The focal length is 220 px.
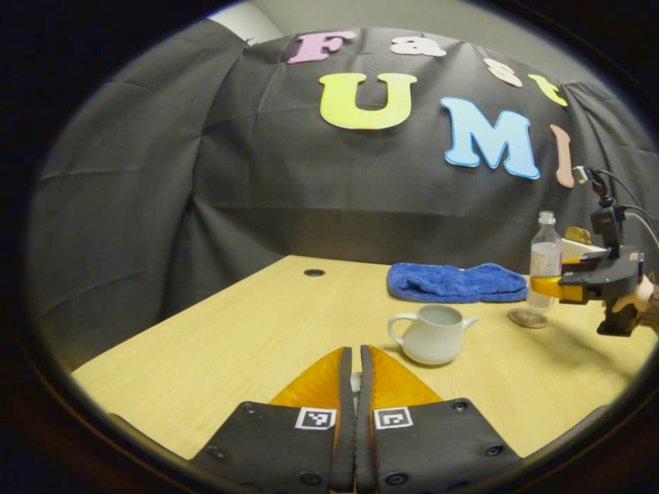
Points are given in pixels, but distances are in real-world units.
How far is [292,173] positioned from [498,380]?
2.475ft

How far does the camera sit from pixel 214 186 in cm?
71.3

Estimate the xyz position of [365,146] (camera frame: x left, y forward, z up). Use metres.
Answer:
(-0.104, 0.612, 0.357)

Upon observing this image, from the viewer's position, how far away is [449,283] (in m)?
0.437

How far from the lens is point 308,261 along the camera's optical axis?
71.1 centimetres

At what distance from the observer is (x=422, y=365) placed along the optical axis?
222mm

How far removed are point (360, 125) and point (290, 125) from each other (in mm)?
234

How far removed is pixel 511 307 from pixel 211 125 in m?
1.182

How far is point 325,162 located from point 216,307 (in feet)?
1.797

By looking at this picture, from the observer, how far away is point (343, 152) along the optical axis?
62.8 cm

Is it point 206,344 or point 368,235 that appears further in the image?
point 368,235

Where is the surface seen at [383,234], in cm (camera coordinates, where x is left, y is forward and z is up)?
(-16.7, 66.5, 4.3)

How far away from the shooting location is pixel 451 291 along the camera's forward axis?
41.4cm

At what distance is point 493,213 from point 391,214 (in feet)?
1.168

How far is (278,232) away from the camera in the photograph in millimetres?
733

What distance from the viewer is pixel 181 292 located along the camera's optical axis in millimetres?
756

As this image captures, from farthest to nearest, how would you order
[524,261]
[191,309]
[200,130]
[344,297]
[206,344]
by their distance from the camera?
[200,130] → [524,261] → [344,297] → [191,309] → [206,344]

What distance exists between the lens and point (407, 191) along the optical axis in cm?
62.0

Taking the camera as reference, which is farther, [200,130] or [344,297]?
[200,130]

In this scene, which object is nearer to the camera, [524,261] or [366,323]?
[366,323]

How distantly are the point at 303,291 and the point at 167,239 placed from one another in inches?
23.71

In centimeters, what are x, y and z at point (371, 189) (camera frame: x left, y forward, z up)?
(-12.3, 63.8, 19.9)

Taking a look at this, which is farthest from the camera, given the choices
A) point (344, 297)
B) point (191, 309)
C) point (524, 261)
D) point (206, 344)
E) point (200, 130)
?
point (200, 130)
